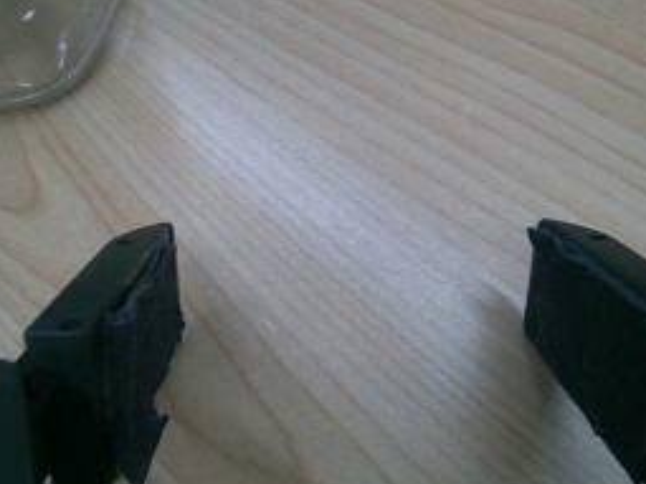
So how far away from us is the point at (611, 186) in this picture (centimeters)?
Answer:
12.7 centimeters
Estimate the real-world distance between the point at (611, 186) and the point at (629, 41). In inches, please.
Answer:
2.0 inches
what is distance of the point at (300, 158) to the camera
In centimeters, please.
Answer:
12.8 centimeters
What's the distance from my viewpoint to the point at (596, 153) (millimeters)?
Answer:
131 millimeters
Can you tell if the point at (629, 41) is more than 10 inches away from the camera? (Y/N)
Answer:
N
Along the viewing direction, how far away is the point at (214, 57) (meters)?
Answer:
0.143 meters
